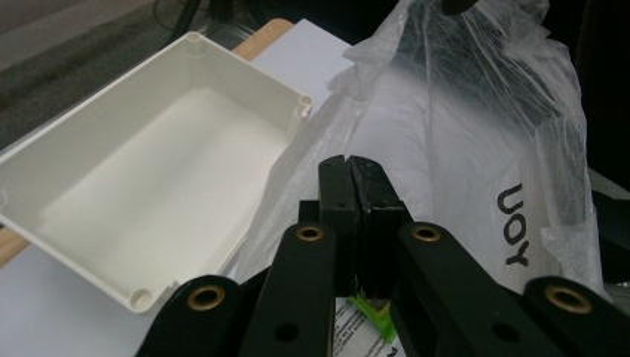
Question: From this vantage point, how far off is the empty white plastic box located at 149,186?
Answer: 386 millimetres

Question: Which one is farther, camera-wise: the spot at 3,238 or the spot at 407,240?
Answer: The spot at 3,238

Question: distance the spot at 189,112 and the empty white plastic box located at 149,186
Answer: 124 millimetres

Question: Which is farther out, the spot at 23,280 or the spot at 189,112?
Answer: The spot at 189,112

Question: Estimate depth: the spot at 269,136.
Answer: 459 millimetres

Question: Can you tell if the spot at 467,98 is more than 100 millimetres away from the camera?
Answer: Yes

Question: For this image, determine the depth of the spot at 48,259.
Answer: 325 millimetres

